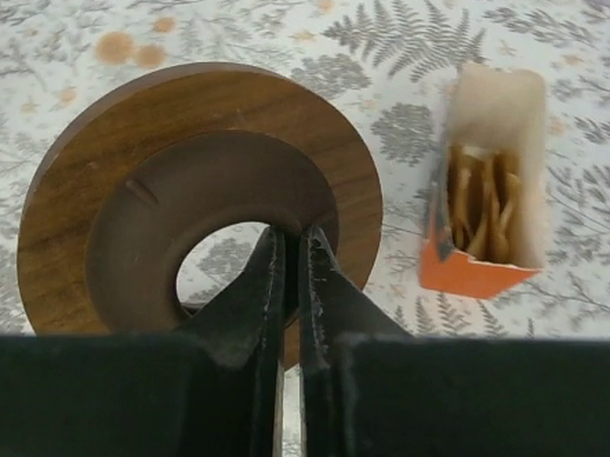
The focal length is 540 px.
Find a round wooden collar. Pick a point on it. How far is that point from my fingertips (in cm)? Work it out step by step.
Where the fingertips would meet: at (290, 243), depth ≈ 14.9 cm
Round wooden collar: at (198, 149), depth ≈ 12.8 cm
Forward = object depth − fingertip depth = 12.8 − 14.9 = -2.1 cm
Right of the fingertips ≈ -2.2 cm
Down from the fingertips ≈ -2.5 cm
Distance = √(forward² + right² + down²) = √((-2.1)² + (-2.2)² + (-2.5)²) = 3.9 cm
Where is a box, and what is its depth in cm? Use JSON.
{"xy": [498, 105], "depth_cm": 39.4}
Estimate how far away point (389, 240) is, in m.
0.459
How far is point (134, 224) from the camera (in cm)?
12.7
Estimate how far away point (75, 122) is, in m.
0.128
